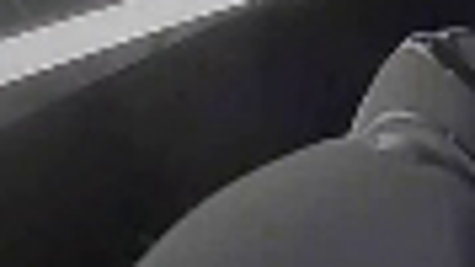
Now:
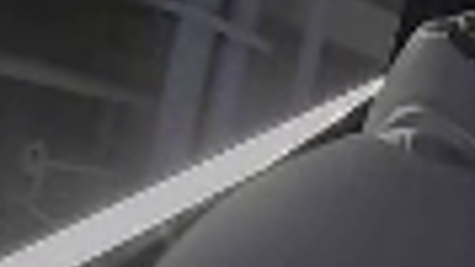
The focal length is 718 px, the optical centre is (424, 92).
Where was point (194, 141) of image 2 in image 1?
out of view
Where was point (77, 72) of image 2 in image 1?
out of view
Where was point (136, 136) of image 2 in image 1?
out of view
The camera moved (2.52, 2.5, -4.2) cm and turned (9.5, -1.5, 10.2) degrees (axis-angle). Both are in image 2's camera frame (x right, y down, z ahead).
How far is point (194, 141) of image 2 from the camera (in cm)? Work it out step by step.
Same point in image 1: out of view, so can't triangulate
Depth by eye ≈ 223.2 cm
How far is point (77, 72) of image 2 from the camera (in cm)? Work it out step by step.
Same point in image 1: out of view, so can't triangulate
Depth by eye ≈ 214.3 cm
